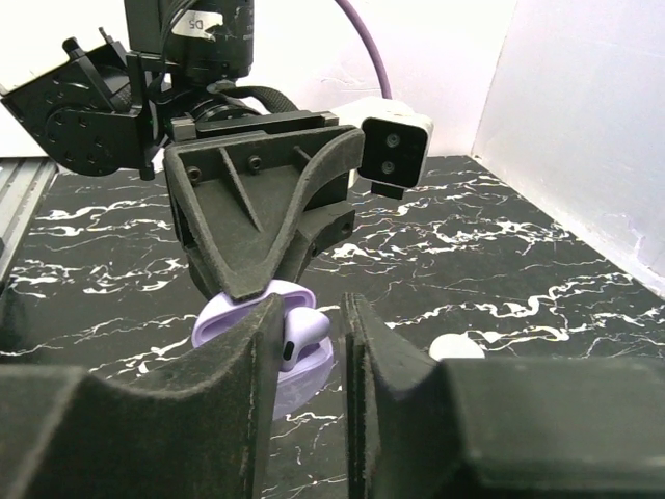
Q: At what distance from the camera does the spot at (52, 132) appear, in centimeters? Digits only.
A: 24.7
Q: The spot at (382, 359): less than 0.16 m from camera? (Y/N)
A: Y
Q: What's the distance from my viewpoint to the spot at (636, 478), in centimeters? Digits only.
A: 2.9
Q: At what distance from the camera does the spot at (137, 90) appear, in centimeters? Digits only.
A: 24.7
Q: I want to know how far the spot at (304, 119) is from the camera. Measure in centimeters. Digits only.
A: 21.8
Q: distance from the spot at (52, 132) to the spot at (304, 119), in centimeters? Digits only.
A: 15.9
